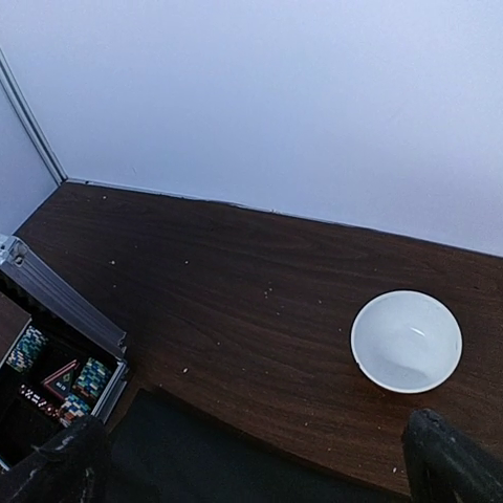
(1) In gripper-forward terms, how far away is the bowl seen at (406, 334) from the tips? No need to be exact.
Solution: Measured along the approach axis, the fingertips are short of the bowl by 9 in.
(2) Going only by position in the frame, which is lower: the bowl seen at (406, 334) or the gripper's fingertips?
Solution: In the frame, the gripper's fingertips appear lower than the bowl seen at (406, 334).
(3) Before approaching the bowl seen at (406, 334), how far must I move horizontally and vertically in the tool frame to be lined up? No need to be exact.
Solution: In the gripper's own frame, pointing the fingers straight at the bowl seen at (406, 334) calls for a shift of 7 in to the right and 6 in down.
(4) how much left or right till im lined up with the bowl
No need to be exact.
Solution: The side offset from the fingertips to the bowl works out to 7 in to the right.
